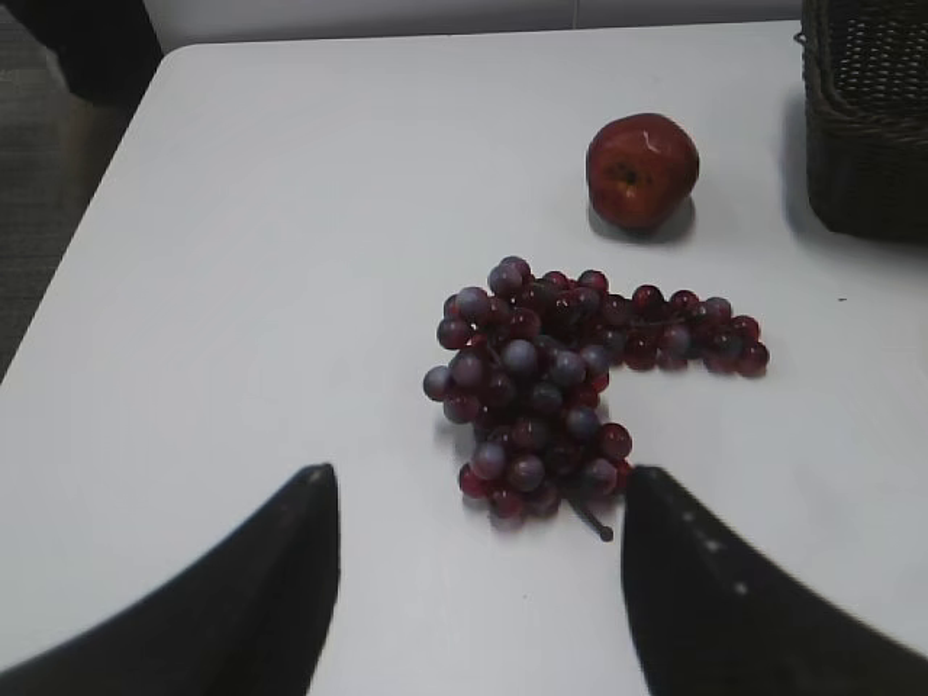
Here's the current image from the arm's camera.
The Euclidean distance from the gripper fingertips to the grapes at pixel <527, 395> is 22 centimetres.
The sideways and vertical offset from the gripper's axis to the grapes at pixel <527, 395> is 2 centimetres to the right and 8 centimetres down.
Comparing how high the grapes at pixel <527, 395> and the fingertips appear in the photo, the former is higher.
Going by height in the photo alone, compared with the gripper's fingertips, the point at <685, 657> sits lower.
